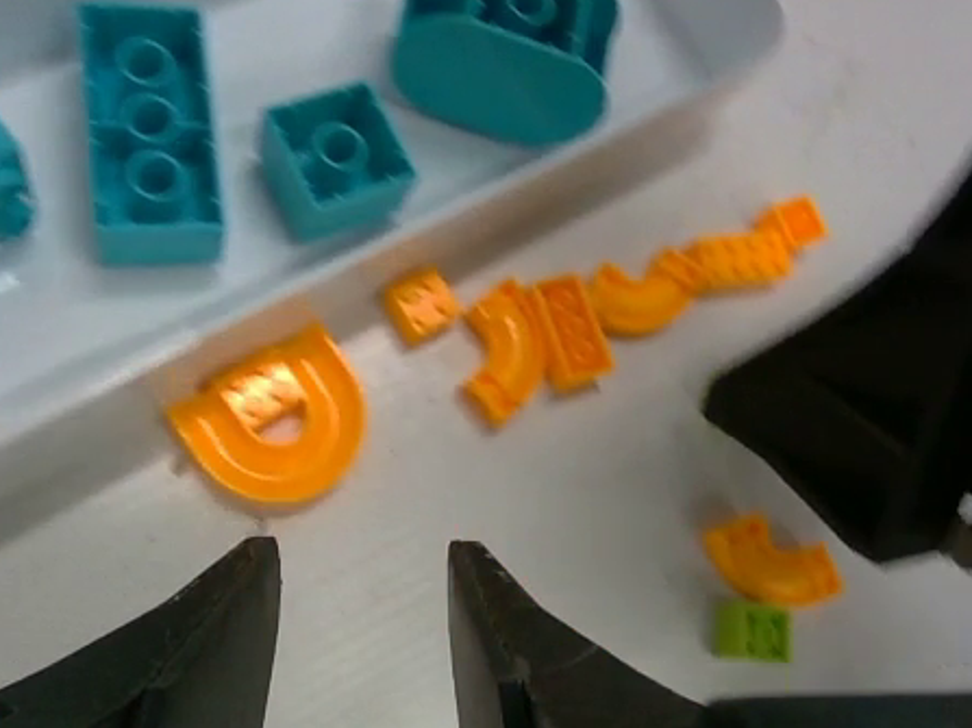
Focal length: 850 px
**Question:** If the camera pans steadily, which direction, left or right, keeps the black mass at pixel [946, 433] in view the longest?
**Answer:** Right

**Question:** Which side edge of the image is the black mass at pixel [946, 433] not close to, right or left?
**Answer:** Left

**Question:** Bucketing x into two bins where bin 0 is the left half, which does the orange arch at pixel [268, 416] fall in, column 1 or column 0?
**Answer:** Column 0

